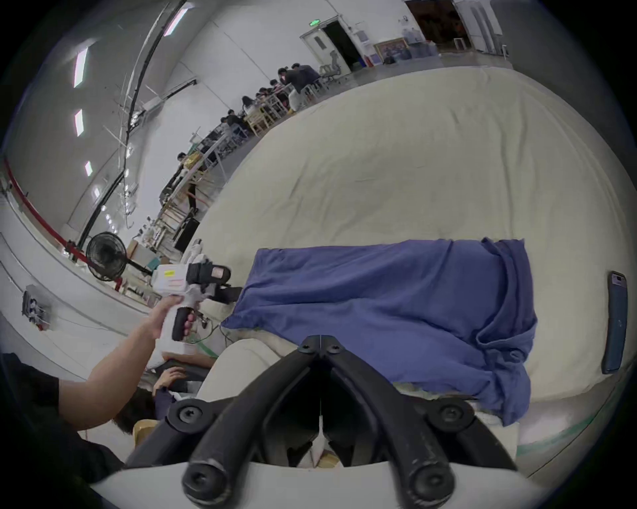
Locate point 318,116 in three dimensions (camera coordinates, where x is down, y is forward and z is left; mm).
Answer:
(-759, 854, 2)

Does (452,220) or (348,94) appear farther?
(348,94)

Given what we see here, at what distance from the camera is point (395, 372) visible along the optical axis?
0.593 ft

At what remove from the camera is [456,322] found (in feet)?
0.550

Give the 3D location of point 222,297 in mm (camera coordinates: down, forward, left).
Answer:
(99, 391, 221)

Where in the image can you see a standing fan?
[107, 256]

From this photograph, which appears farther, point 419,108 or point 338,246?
point 419,108

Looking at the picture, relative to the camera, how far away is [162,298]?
31.7 cm

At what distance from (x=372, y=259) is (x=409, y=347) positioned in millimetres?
135

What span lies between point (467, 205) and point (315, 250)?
27.9cm

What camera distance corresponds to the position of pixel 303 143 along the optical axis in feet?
2.307

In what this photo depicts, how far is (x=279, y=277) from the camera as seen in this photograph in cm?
36.5

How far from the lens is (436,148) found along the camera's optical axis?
0.316 meters

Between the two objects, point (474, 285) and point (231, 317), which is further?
point (231, 317)

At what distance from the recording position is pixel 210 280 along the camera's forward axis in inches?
13.14

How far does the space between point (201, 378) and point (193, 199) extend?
13.639 feet

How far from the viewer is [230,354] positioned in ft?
0.930

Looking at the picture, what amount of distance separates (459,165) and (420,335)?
1.028 feet
